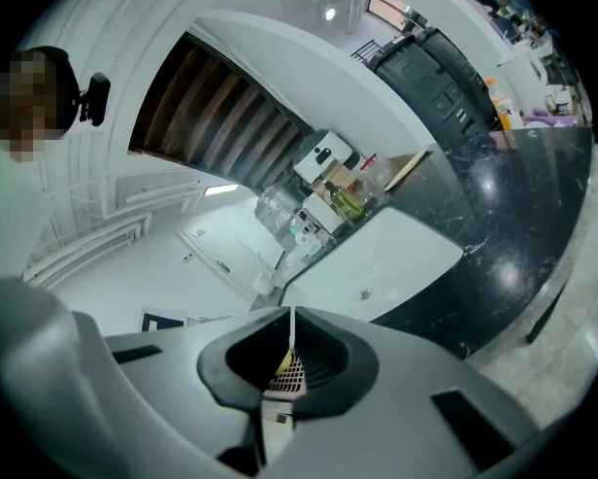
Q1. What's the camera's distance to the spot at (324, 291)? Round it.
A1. 0.52 m

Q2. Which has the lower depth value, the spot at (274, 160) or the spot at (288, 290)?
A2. The spot at (288, 290)

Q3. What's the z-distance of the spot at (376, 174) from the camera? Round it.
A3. 0.93 m

